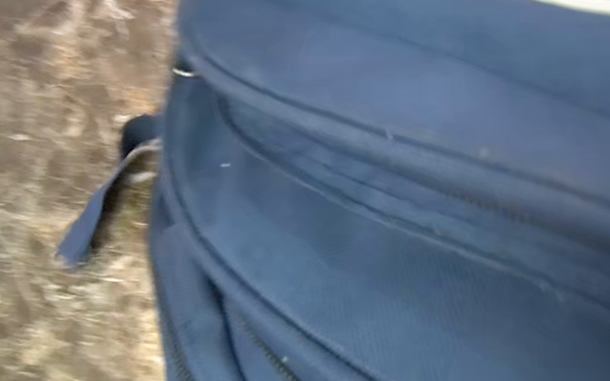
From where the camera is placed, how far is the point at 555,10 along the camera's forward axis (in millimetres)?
81

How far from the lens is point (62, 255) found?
0.278 metres

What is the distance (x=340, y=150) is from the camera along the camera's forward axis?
0.285ft

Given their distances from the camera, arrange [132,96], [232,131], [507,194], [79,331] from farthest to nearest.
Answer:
[132,96], [79,331], [232,131], [507,194]

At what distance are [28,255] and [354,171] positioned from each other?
26.0cm

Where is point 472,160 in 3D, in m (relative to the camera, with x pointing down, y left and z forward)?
(-0.004, -0.026, 0.071)

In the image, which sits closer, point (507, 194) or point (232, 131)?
point (507, 194)

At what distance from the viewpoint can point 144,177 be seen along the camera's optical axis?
11.36 inches

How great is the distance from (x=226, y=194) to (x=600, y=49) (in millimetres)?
77

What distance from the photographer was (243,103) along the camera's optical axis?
4.15 inches

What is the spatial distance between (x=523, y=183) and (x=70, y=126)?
313mm

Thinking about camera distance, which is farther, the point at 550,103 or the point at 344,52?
the point at 344,52

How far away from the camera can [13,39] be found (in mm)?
377

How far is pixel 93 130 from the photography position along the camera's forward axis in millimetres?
317

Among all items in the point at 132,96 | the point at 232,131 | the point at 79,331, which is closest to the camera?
the point at 232,131

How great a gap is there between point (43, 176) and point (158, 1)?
0.444 ft

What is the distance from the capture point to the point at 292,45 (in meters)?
0.103

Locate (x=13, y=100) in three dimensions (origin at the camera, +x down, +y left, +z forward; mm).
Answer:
(-52, 188, 348)

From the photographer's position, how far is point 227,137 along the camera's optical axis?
0.377 ft

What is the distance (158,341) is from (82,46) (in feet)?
0.693

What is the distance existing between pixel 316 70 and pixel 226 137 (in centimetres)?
3.0

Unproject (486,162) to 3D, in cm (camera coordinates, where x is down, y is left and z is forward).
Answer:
(-0.4, -2.8, 6.9)

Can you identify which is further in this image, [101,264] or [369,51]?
[101,264]
